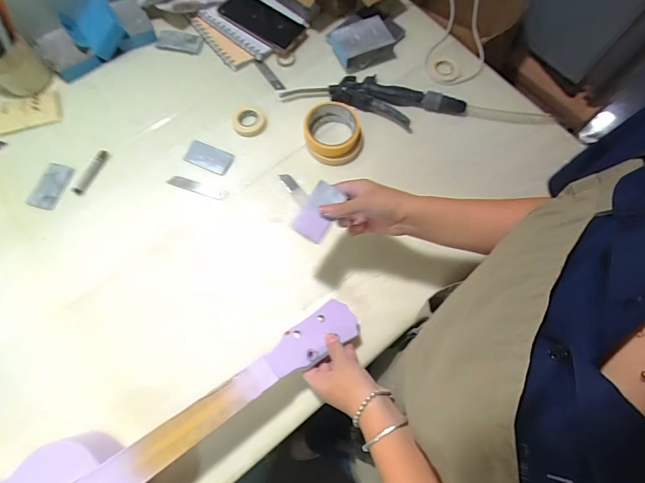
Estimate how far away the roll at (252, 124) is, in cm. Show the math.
Endpoints: (232, 121), (267, 121)
Real size ≈ 5.9 cm
Size in the image = 267 - 232 = 35 px
Focal length ≈ 360 px
Distance from the camera = focal length · real size / size in the image = 360 · 5.9 / 35 = 60.7 cm
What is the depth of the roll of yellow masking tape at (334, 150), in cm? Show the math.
Endpoints: (333, 101), (333, 166)
Real size ≈ 10.6 cm
Size in the image = 166 - 101 = 65 px
Distance from the camera = focal length · real size / size in the image = 360 · 10.6 / 65 = 58.7 cm
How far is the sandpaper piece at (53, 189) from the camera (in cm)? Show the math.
Endpoints: (62, 164), (38, 208)
Real size ≈ 8.1 cm
Size in the image = √((62 - 38)² + (208 - 164)²) = 50 px
Distance from the camera = focal length · real size / size in the image = 360 · 8.1 / 50 = 58.3 cm
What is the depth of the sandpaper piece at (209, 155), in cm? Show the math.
Endpoints: (187, 149), (230, 166)
Real size ≈ 7.7 cm
Size in the image = √((230 - 187)² + (166 - 149)²) = 46 px
Distance from the camera = focal length · real size / size in the image = 360 · 7.7 / 46 = 60.3 cm
